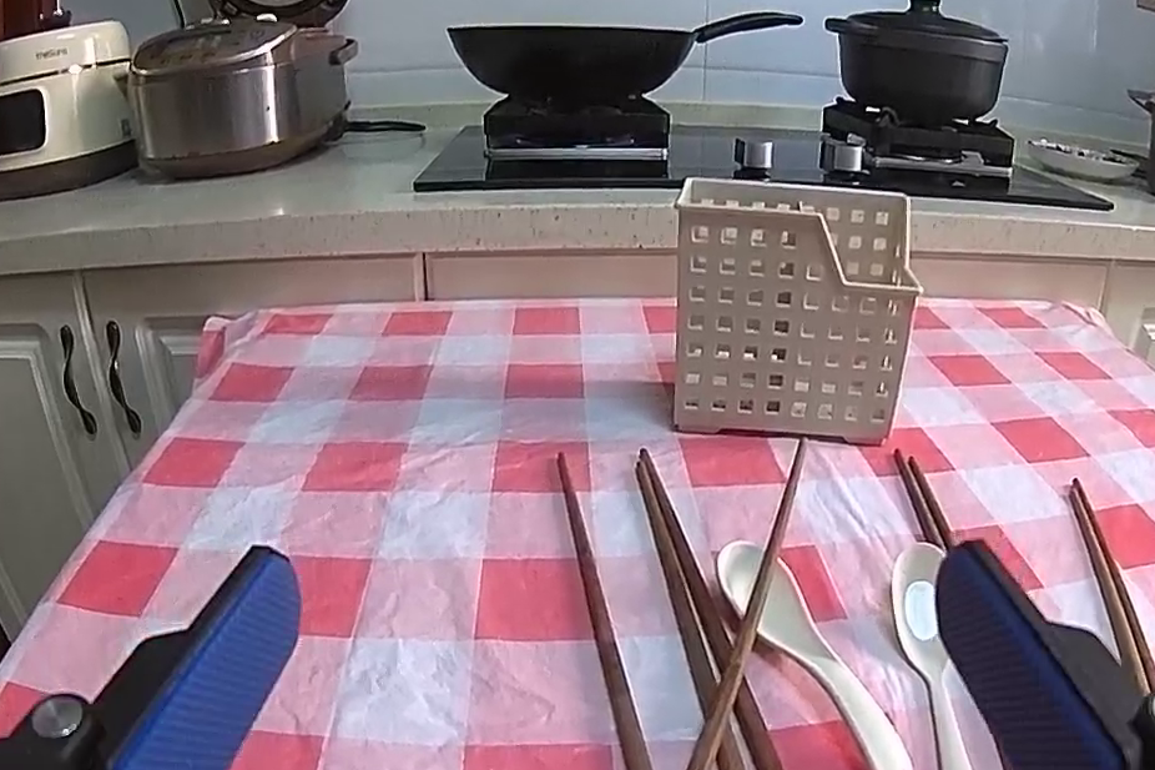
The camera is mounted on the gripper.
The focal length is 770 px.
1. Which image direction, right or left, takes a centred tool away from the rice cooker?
Right.
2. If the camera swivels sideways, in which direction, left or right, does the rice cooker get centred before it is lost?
Left.
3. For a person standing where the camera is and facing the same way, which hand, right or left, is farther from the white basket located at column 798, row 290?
Left.
